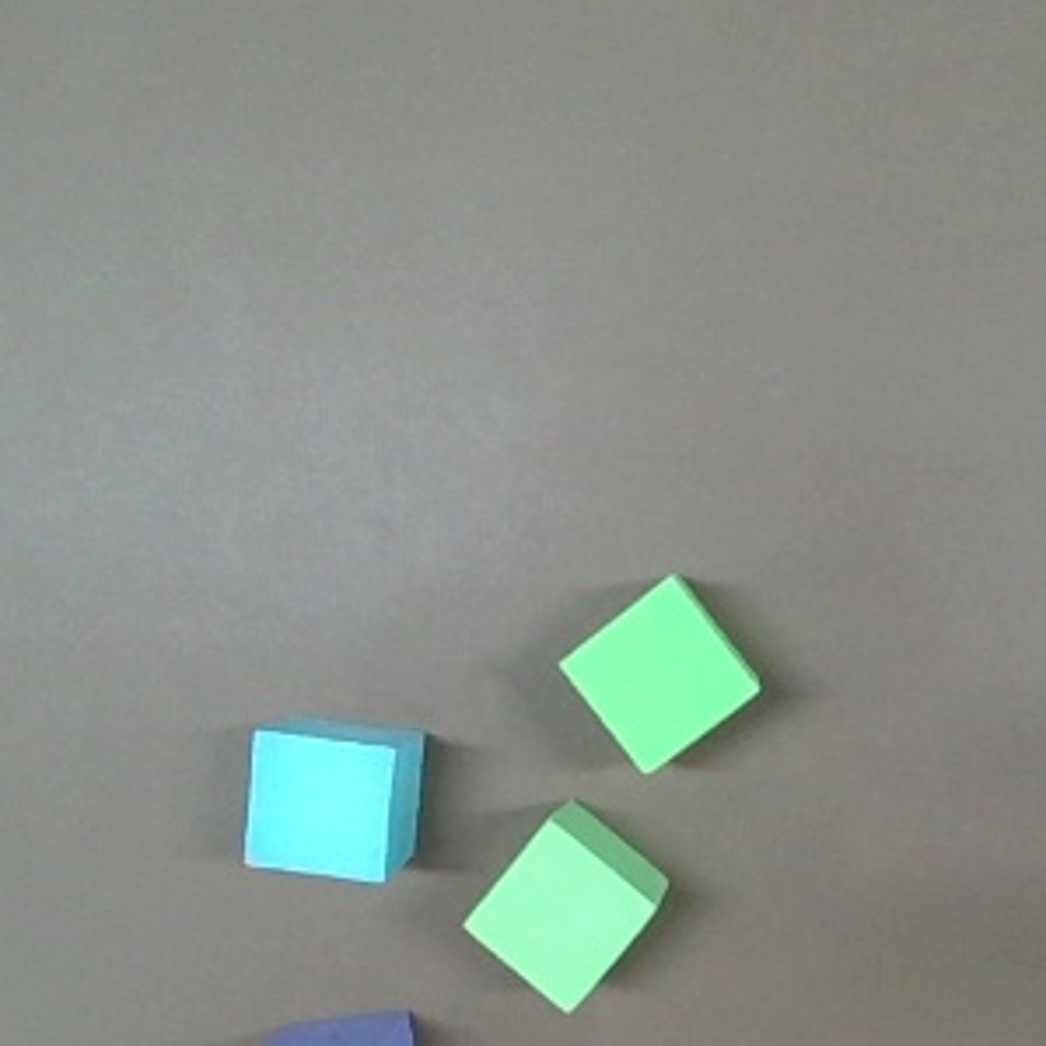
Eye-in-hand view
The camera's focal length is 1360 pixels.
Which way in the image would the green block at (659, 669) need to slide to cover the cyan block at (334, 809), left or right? left
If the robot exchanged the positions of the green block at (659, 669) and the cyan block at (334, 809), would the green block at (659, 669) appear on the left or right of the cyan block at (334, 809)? left
